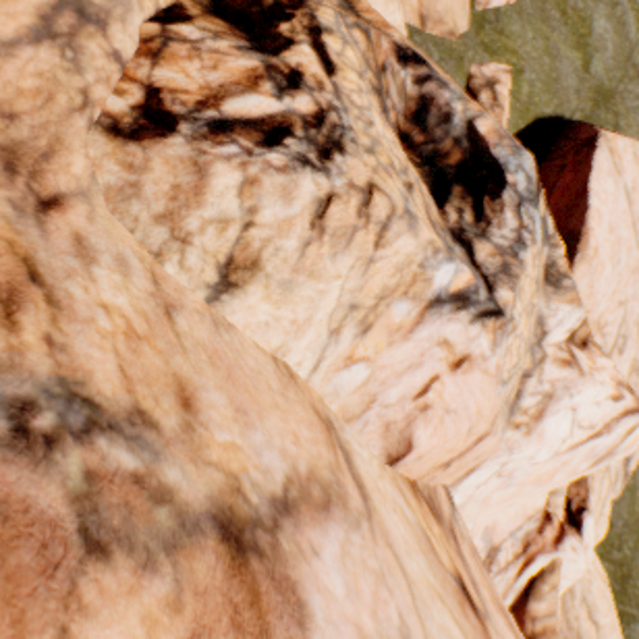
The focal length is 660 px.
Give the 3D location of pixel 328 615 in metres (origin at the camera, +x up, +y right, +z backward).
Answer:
(-1.37, 0.00, -3.52)

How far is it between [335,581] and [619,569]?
13.6 metres

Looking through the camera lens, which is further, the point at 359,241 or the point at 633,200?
the point at 633,200

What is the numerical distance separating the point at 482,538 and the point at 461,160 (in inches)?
248

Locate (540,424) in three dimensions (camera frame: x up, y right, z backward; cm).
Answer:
(-106, 238, -821)

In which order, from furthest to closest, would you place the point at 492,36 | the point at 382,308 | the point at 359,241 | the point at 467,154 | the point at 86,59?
the point at 492,36, the point at 467,154, the point at 382,308, the point at 359,241, the point at 86,59

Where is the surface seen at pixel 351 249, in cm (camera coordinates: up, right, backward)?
(55, 21, -506)

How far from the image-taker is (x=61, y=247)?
11.9 ft

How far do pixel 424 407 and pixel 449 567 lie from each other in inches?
48.3

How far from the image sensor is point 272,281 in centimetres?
485

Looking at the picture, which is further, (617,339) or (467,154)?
(617,339)

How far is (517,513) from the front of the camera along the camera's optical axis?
37.1 feet

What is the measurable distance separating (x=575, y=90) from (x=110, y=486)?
47.7 ft

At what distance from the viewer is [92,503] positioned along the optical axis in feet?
8.86

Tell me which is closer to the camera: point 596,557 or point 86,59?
point 86,59

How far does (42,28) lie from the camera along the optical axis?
4186 millimetres

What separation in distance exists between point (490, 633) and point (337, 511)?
7.90 feet

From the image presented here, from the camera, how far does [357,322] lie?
5.33m

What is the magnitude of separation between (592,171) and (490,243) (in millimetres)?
6754

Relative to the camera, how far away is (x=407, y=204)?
17.7 ft

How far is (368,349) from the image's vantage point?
5.50 meters

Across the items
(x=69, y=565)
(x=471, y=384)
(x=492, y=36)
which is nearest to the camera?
(x=69, y=565)

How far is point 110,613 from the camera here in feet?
8.14
